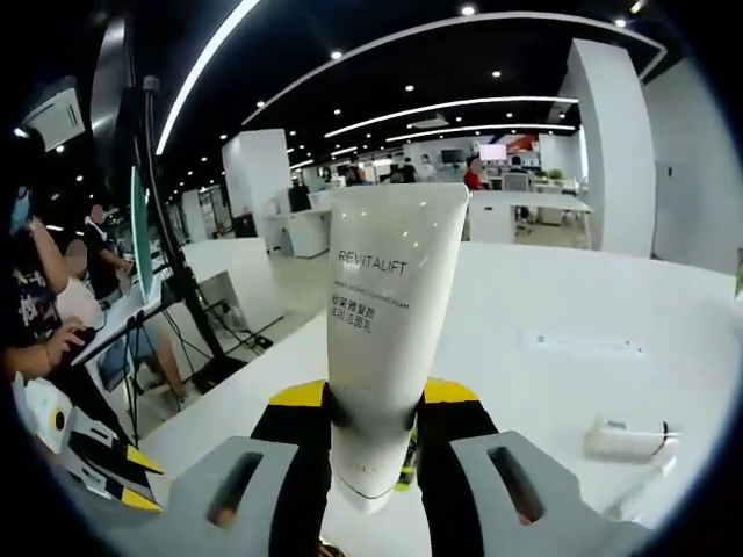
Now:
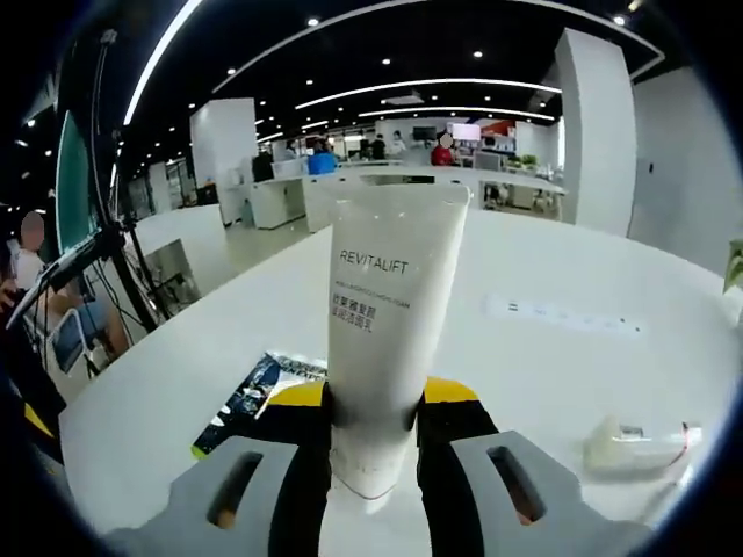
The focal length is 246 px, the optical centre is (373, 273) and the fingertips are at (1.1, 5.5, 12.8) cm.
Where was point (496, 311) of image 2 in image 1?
[527, 345]
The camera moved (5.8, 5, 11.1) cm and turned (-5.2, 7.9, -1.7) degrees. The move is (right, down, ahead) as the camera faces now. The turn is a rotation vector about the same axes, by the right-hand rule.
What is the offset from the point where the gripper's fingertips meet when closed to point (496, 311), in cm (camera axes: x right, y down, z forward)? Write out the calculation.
Match in image 1: (527, 345)
Lens distortion: too large to triangulate
Depth by eye ≈ 29.1 cm
Right of the camera ≈ 16.1 cm
Down from the camera ≈ 5.0 cm
Offset = (right, down, depth) − fingertips = (16.1, 5.0, 29.1) − (1.1, 5.5, 12.8) = (15.0, -0.5, 16.3) cm
Between the fingers? no
